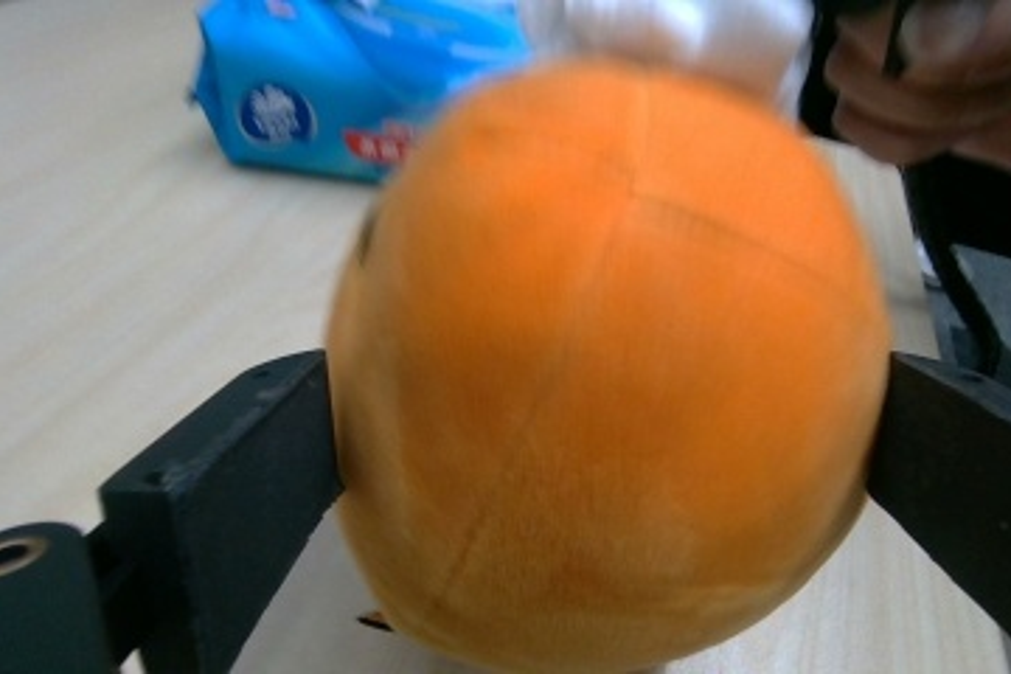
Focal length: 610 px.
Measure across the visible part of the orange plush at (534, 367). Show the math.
True size ≈ 8.0 cm
Edges: (329, 367), (883, 367)
Size in pixels = 883 − 329 = 554 px
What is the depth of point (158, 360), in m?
0.206
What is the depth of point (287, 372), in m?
0.084
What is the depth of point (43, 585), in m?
0.050
